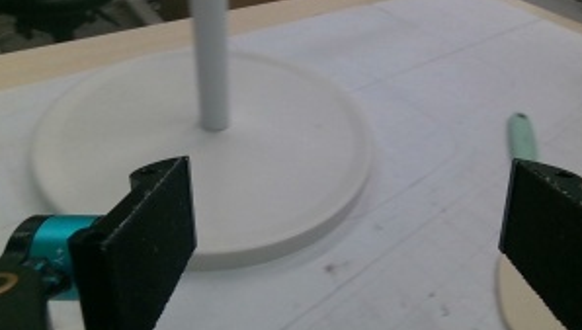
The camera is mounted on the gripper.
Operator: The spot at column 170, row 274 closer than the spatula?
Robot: yes
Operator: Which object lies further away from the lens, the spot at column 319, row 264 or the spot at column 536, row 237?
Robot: In this photo, of the spot at column 319, row 264 and the spot at column 536, row 237, the more distant one is the spot at column 319, row 264.
